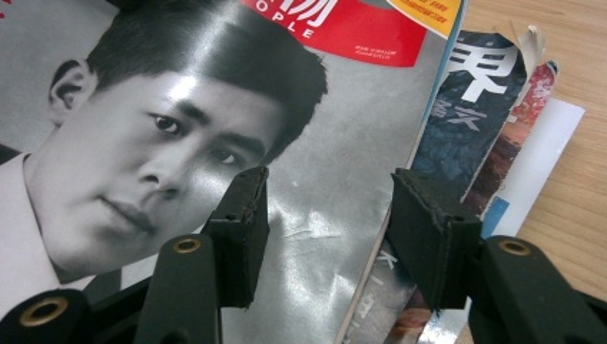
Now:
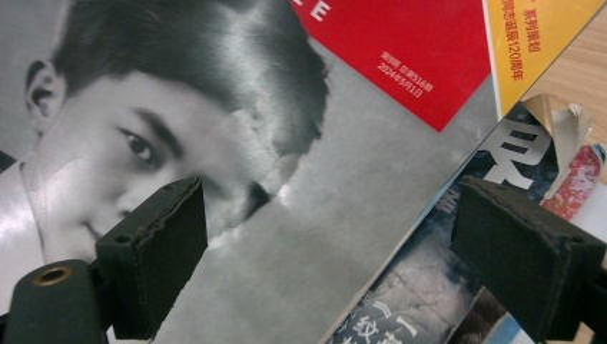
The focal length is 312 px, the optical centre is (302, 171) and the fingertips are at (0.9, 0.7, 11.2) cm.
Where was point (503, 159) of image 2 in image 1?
[480, 75]
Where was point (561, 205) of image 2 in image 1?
[528, 109]
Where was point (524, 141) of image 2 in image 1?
[495, 60]
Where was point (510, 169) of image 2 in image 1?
[487, 82]
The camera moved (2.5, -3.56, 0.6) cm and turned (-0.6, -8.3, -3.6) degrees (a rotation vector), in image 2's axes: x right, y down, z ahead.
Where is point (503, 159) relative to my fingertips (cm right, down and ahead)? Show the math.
Same point in image 1: (480, 75)
Lens distortion: small
With the camera's turn undone = (480, 75) rotated by (0.6, 8.3, 3.6) degrees = (553, 75)
Disparity in y = 75 - 159 = -84 px
Pixels from centre = 75 - 171 = -96 px
Depth = (focal length × move down - pixels from centre × move ahead) / disparity = (312 × (-3.56) - (-96) × 0.6) / (-84) = (-1110.72 - (-57.6)) / (-84) = -1053.12 / (-84) = 12.5 cm
Right of the camera = (x - centre x) × depth / focal length = (503 - 302) × 12.5 / 312 = 8.1 cm
Down from the camera = (y - centre y) × depth / focal length = (159 - 171) × 12.5 / 312 = -0.5 cm
From the fingertips = (right, down, depth) - fingertips = (8.1, -0.5, 12.5) - (0.9, 0.7, 11.2) = (7.2, -1.2, 1.3) cm
Between the fingers? no
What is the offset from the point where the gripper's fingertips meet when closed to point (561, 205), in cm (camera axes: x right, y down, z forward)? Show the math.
Same point in image 1: (528, 109)
Lens distortion: small
With the camera's turn undone = (528, 109) rotated by (0.6, 8.3, 3.6) degrees = (610, 115)
Disparity in y = 115 - 205 = -90 px
Pixels from centre = 115 - 171 = -56 px
Depth = (focal length × move down - pixels from centre × move ahead) / disparity = (312 × (-3.56) - (-56) × 0.6) / (-90) = (-1110.72 - (-33.6)) / (-90) = -1077.12 / (-90) = 12.0 cm
Right of the camera = (x - centre x) × depth / focal length = (561 - 302) × 12.0 / 312 = 10.0 cm
Down from the camera = (y - centre y) × depth / focal length = (205 - 171) × 12.0 / 312 = 1.3 cm
From the fingertips = (right, down, depth) - fingertips = (10.0, 1.3, 12.0) - (0.9, 0.7, 11.2) = (9.1, 0.6, 0.8) cm
Between the fingers? no
